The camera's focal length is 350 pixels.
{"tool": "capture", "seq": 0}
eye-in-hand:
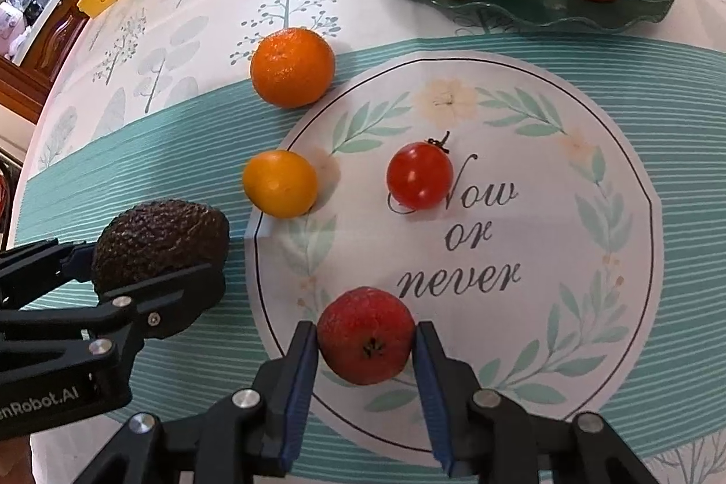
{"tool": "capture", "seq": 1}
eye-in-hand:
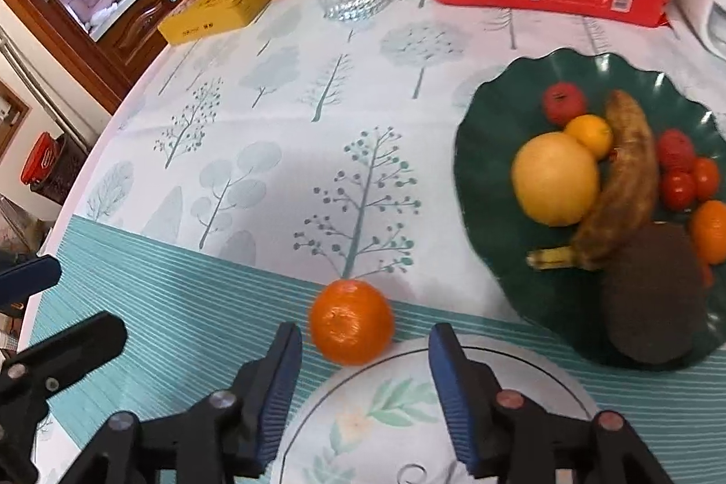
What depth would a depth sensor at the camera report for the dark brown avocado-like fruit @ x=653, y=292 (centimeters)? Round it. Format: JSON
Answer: {"answer_cm": 11}
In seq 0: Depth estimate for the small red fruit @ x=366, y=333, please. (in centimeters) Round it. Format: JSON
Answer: {"answer_cm": 11}
